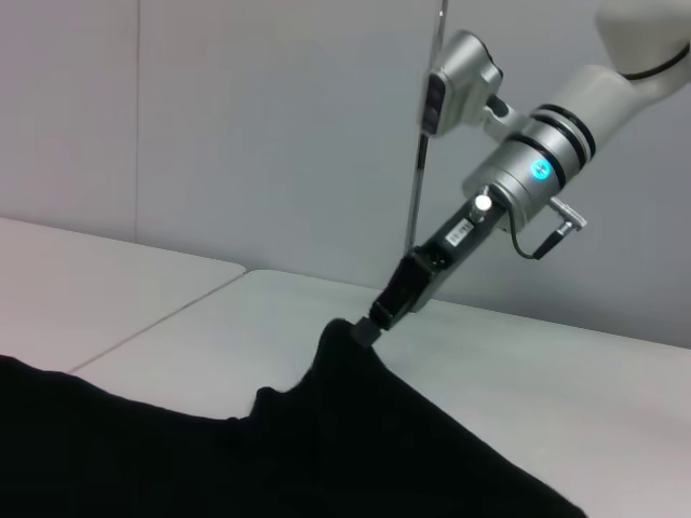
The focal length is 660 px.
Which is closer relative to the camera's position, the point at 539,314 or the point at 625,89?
the point at 625,89

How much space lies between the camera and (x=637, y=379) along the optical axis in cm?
61.3

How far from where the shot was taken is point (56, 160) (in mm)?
873

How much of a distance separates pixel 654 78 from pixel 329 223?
0.408 m

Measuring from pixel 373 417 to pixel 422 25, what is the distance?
1.447 feet

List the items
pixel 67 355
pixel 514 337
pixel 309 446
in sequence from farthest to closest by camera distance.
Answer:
pixel 514 337, pixel 67 355, pixel 309 446

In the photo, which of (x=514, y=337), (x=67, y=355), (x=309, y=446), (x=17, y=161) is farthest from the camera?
(x=17, y=161)

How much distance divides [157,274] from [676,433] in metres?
0.541

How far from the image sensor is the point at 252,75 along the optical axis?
76.6cm

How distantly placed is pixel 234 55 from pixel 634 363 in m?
0.544

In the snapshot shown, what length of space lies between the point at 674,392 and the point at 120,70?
2.301ft

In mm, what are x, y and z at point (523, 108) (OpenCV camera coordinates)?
(195, -162, 697)

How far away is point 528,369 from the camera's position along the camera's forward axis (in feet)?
1.990

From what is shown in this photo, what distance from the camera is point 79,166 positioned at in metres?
0.865

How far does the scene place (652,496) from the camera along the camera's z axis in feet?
1.412

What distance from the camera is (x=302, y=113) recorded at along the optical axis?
2.497 feet

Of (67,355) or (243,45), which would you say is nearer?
(67,355)

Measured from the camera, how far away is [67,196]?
2.898 ft

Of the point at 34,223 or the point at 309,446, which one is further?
the point at 34,223

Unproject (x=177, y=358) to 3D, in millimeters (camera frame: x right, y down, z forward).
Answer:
(-135, 82, 556)

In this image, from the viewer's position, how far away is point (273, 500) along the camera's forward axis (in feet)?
1.223

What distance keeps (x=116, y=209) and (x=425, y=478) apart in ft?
2.008

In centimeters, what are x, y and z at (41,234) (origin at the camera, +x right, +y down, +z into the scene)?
(-38.5, -3.6, 86.3)
